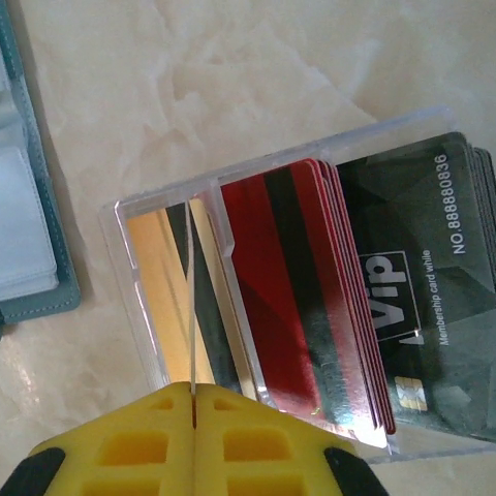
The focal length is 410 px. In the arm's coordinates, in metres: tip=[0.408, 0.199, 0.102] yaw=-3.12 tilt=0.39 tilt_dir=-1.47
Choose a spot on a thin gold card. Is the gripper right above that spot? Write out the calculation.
Thin gold card: pixel (191, 311)
Going straight down, the gripper lands at: (195, 342)
Gap right in the picture ≈ -0.002 m
Gap up in the picture ≈ 0.011 m
Picture right, in the arm's axes = (cos(yaw), sin(yaw)) = (cos(-3.12), sin(-3.12)) = (-1.000, -0.022)
Picture up, in the arm's axes = (-sin(yaw), cos(yaw)) = (0.022, -1.000)
Move = gap right × picture right + gap up × picture up = -0.002 × (-1.000, -0.022) + 0.011 × (0.022, -1.000) = (0.002, -0.011) m
Goal = tip + move = (0.408, 0.199) + (0.002, -0.011) = (0.410, 0.188) m
Length of the move = √(0.002² + (-0.011)²) = 0.011 m
Lined up (within 0.02 m)? 0.011 < 0.02, so yes
